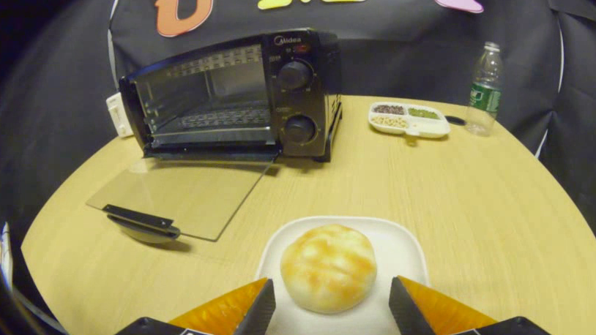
Input: What depth does the camera see the surface at (493, 121) at, in inches?
Output: About 13.5 inches
Input: what's the real distance the surface at (211, 322) to the surface at (488, 334)
Measure in inches.
Output: About 4.9 inches
Input: For this image, determine the depth of the surface at (185, 220). Measure in inches.
Output: About 10.5 inches
Input: What's the spatial distance between the surface at (366, 283) and the surface at (165, 148), in inches?
Output: About 16.0 inches
Input: need distance the surface at (185, 220) to the surface at (493, 121)
Measure in inches.
Output: About 22.5 inches
Input: Along the viewing direction, how far away is the surface at (165, 148), in inches?
Output: About 15.1 inches
